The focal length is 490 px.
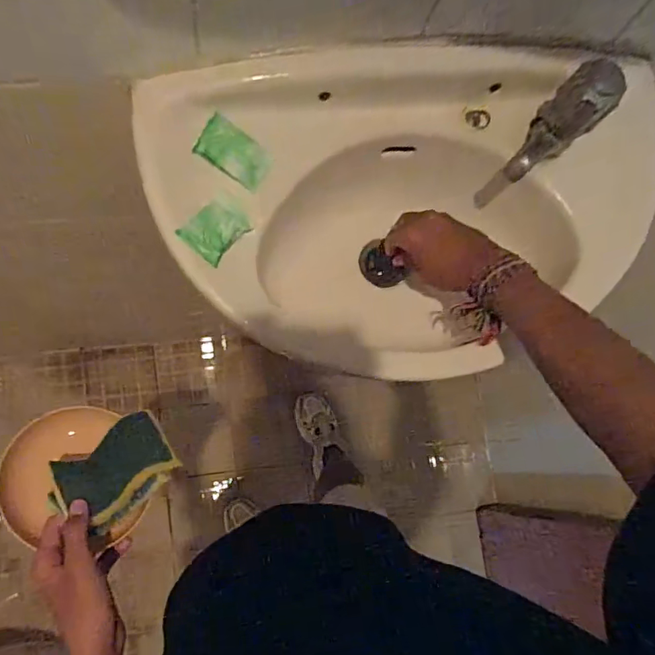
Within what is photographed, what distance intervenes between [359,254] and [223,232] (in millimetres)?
205

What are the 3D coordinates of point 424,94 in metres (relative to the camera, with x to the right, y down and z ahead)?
(0.090, -0.221, 0.539)

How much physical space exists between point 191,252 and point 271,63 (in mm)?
183

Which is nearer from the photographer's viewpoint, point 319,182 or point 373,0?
point 373,0

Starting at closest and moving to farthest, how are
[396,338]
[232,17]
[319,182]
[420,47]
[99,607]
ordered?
1. [99,607]
2. [232,17]
3. [420,47]
4. [319,182]
5. [396,338]

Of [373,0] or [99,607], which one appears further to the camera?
[373,0]

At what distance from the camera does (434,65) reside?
523 mm

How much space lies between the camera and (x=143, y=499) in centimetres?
42.4

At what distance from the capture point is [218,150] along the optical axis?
1.572 ft

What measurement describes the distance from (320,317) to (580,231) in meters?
0.300

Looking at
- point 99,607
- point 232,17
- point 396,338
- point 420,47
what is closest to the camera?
point 99,607

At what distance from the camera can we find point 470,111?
0.558 meters

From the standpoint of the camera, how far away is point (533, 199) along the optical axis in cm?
57.5

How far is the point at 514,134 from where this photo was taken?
574 millimetres

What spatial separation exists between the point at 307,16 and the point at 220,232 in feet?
0.632

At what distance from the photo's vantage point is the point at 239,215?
476 mm

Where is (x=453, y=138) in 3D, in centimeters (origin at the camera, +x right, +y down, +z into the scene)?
(12.7, -19.0, 57.2)

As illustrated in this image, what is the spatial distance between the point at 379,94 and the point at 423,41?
5.4 centimetres

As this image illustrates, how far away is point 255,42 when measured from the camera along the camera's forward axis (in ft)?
1.546

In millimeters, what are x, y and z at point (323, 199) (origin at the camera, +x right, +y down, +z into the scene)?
(-9, -135, 576)

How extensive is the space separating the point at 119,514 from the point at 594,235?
57.0 centimetres

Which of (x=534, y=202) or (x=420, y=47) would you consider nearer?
(x=420, y=47)

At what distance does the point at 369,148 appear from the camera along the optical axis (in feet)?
1.849
